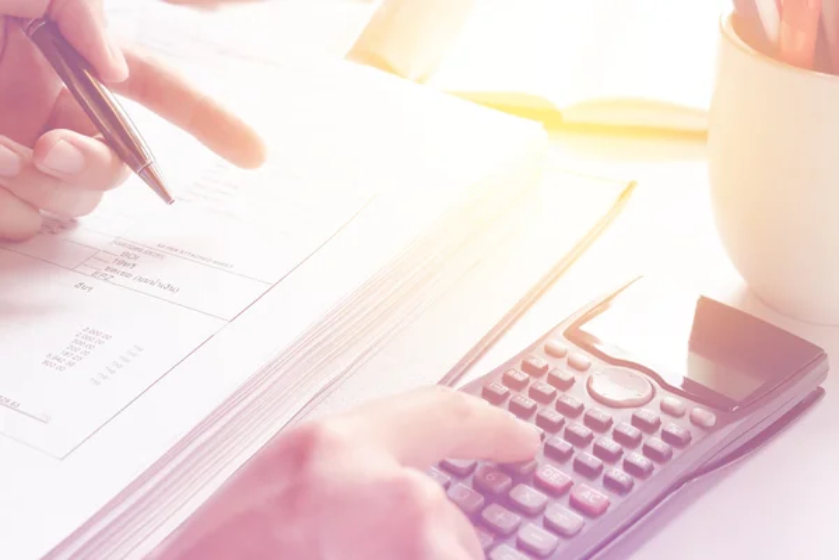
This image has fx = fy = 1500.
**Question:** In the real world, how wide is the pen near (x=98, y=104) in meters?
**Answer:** 0.011 m

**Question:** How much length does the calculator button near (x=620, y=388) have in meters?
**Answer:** 0.019 m

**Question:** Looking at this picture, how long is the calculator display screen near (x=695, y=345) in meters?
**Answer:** 0.068 m

